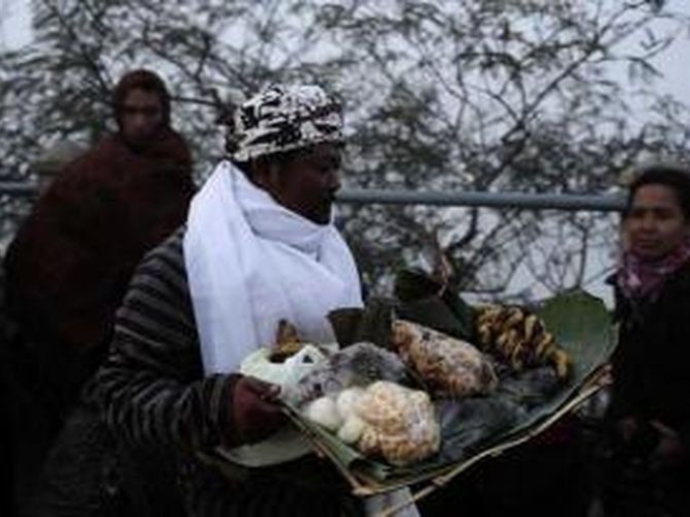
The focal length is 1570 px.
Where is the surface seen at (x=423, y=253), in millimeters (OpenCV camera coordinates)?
(250, -15, 4995)

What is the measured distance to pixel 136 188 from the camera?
4.60 m

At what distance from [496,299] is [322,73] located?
44.1 inches

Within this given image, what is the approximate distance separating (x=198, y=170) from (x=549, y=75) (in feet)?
4.15

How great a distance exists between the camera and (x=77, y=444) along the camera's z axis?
13.4ft

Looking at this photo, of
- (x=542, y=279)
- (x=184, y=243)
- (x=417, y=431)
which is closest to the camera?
(x=417, y=431)

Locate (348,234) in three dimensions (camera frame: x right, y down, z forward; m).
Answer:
(0.01, -0.08, 5.00)

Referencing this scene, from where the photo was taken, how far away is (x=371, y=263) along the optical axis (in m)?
5.00

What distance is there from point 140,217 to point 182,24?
4.27ft

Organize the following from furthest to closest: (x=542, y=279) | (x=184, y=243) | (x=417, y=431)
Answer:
(x=542, y=279) → (x=184, y=243) → (x=417, y=431)

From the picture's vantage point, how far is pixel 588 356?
268 centimetres

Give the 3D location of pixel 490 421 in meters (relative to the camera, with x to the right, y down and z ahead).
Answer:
(0.23, 0.26, 2.50)

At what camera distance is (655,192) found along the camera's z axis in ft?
13.8

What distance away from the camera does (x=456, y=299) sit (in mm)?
2766

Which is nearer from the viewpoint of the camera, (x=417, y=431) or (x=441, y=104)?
(x=417, y=431)

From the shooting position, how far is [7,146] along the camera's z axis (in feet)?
18.5

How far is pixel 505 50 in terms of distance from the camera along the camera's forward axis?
544cm

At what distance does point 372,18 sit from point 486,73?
439mm

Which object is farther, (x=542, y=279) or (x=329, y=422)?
(x=542, y=279)

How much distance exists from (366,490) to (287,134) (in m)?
0.75

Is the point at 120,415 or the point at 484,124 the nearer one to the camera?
the point at 120,415

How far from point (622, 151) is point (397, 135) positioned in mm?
770

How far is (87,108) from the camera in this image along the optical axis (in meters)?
5.70
